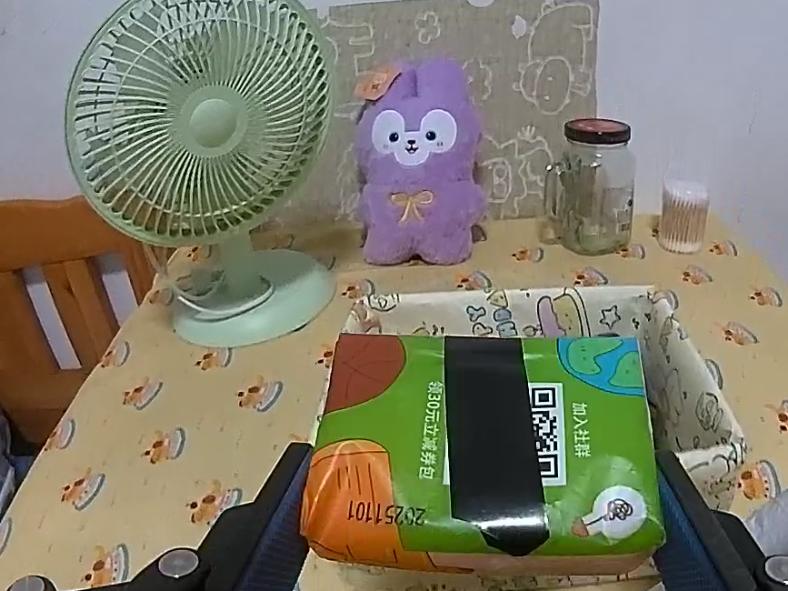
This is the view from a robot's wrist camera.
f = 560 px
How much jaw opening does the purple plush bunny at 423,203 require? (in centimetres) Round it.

12 cm

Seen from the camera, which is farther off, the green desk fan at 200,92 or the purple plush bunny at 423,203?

the purple plush bunny

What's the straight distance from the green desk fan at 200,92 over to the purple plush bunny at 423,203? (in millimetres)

276 mm

